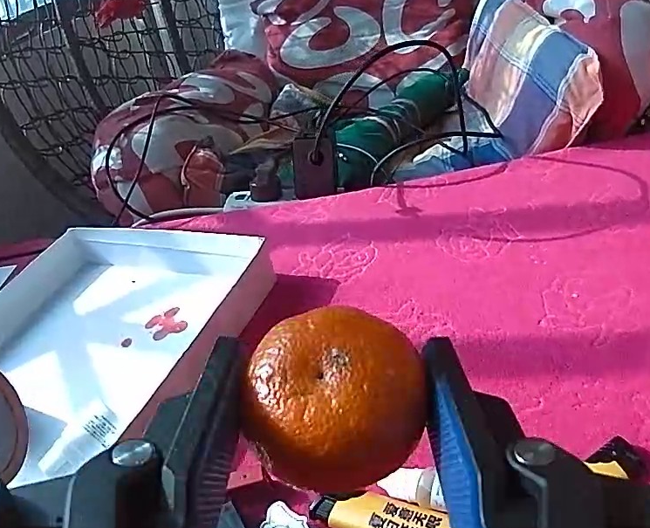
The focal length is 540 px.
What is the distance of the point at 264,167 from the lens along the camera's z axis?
0.556 meters

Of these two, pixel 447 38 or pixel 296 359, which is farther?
pixel 447 38

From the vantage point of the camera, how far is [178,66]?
0.869m

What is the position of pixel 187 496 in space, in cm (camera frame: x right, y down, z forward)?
(-2.0, 3.5, 7.3)

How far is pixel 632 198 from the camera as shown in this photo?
1.194ft

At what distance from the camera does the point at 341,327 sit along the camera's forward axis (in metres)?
0.111

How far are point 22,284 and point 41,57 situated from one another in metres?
0.392

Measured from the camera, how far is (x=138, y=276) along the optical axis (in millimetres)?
480

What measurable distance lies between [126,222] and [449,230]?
365 mm

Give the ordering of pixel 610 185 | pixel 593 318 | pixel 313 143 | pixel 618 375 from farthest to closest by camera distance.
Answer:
pixel 313 143 > pixel 610 185 > pixel 593 318 > pixel 618 375

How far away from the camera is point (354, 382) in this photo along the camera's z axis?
10.1 centimetres

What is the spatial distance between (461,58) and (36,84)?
63.1 centimetres

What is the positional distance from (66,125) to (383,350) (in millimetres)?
706

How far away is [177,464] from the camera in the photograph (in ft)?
0.255

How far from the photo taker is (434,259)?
38.6cm

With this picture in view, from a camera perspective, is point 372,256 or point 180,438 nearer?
point 180,438

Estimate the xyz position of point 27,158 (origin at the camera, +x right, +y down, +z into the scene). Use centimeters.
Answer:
(-36.5, -12.1, 57.7)

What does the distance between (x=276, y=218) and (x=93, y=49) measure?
501mm

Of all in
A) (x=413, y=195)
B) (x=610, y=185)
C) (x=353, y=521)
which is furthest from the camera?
(x=413, y=195)

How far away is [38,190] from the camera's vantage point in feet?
2.745

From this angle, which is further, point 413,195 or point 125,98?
point 125,98

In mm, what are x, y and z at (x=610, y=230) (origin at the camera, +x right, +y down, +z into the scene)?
(203, -20, 345)

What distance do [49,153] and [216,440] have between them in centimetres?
64.9
